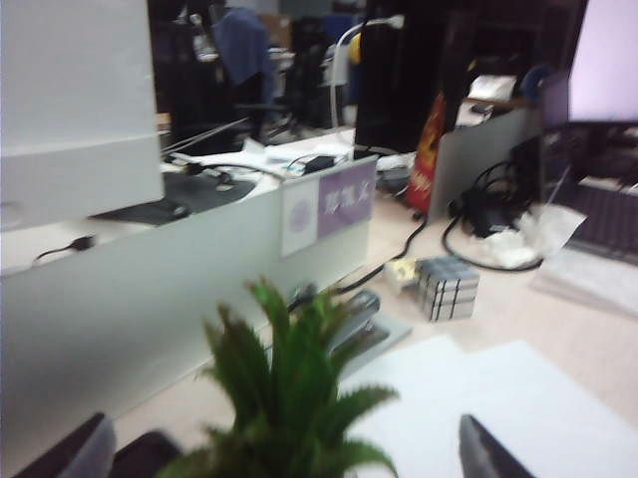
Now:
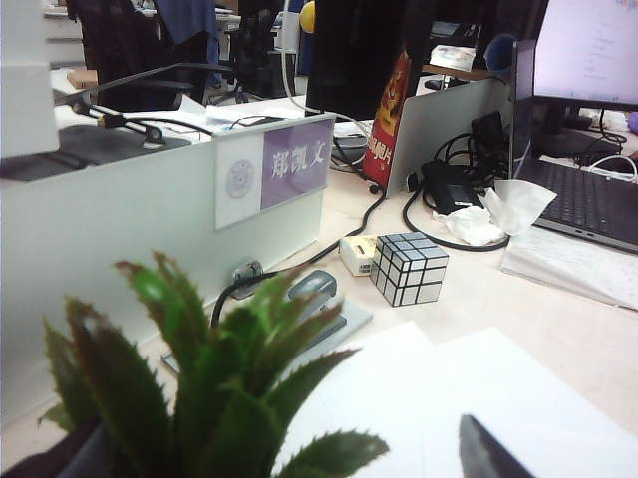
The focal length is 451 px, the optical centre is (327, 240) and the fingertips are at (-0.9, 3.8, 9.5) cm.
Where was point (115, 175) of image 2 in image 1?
[210, 219]
